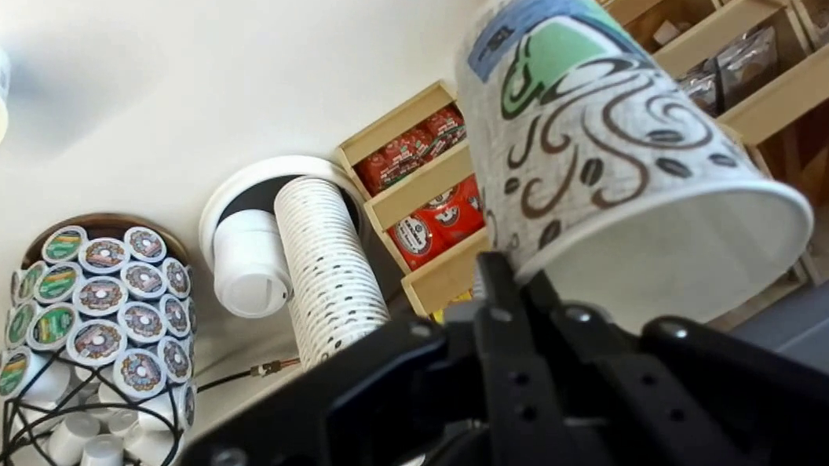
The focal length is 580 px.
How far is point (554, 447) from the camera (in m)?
0.079
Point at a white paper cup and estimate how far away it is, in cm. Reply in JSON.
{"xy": [583, 132], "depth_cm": 14.6}
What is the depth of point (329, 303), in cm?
56.9
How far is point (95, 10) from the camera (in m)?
0.561
